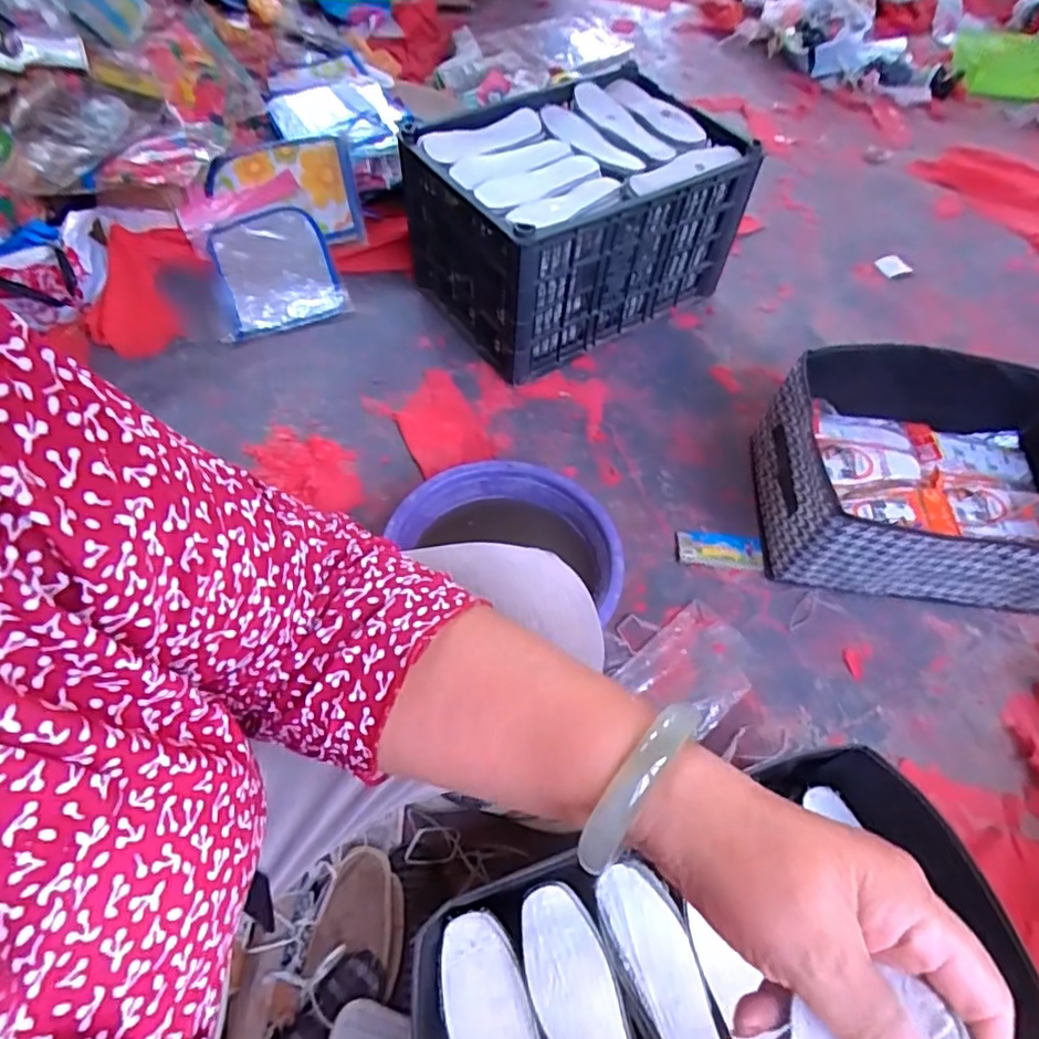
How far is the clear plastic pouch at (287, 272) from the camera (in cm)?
124.4
